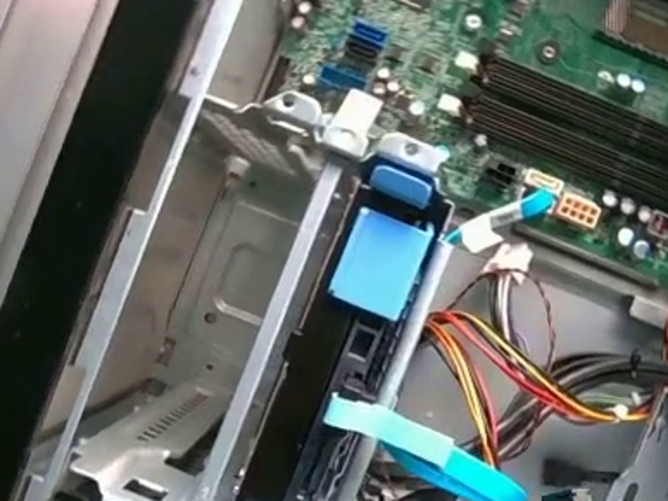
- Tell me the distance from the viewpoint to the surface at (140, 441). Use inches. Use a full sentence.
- The depth of the surface at (140, 441) is 9.1 in.
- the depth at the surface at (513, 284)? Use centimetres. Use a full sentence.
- The camera is separated from the surface at (513, 284) by 31.8 cm.
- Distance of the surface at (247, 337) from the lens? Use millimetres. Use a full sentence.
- The camera sees the surface at (247, 337) at a depth of 343 mm.
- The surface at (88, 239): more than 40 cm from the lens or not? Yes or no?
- No.
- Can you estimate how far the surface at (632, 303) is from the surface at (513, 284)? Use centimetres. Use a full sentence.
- The Euclidean distance from the surface at (513, 284) to the surface at (632, 303) measures 6.3 cm.
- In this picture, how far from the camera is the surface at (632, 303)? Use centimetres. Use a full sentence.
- In this image, the depth of the surface at (632, 303) is roughly 32.6 cm.
